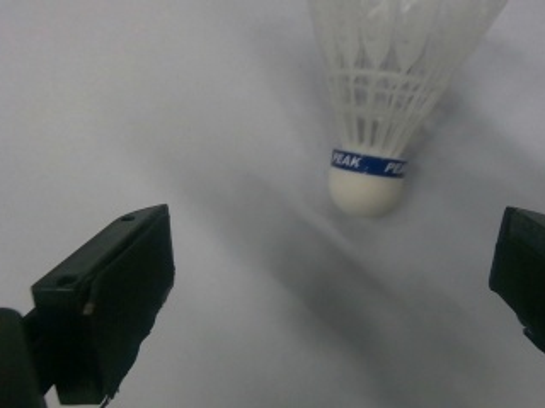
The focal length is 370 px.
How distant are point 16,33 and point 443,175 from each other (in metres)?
0.18

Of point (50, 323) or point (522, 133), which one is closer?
point (50, 323)

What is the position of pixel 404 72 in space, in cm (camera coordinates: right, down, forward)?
(3.8, -3.8, 10.3)

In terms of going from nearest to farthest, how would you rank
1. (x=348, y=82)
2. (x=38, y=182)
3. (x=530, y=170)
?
(x=348, y=82)
(x=530, y=170)
(x=38, y=182)

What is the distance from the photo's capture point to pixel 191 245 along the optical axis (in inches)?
5.88

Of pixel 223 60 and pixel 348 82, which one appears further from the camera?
pixel 223 60

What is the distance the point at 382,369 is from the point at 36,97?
0.18 m

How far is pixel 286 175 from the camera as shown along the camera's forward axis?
0.478 ft

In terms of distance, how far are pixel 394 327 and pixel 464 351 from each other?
1.10 inches

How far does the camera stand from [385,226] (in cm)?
14.1

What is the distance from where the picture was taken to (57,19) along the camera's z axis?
159mm

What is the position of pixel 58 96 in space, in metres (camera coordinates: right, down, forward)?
(-0.088, -0.045, 0.157)

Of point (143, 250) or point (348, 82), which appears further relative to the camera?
point (348, 82)

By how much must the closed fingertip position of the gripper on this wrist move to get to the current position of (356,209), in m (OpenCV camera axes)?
(0.013, -0.004, 0.012)

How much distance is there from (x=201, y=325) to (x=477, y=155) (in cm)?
12.6

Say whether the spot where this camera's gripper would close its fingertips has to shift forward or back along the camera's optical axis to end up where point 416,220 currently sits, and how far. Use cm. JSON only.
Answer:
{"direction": "forward", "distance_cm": 2.8}

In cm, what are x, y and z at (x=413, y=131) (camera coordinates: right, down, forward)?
(4.5, -2.3, 11.6)

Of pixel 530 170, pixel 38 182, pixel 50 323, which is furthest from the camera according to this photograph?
pixel 38 182

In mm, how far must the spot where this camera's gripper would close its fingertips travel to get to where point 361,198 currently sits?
18

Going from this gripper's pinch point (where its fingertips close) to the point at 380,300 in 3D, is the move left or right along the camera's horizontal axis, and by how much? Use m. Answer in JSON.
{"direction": "right", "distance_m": 0.026}

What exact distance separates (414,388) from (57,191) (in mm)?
163

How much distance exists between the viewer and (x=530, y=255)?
0.07m

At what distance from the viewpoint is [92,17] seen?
0.16 meters

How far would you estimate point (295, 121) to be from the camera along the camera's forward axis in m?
0.15

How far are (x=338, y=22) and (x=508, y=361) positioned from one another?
13.6 cm

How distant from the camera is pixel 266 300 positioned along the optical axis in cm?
14.6

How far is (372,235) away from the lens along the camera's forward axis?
14.2 centimetres
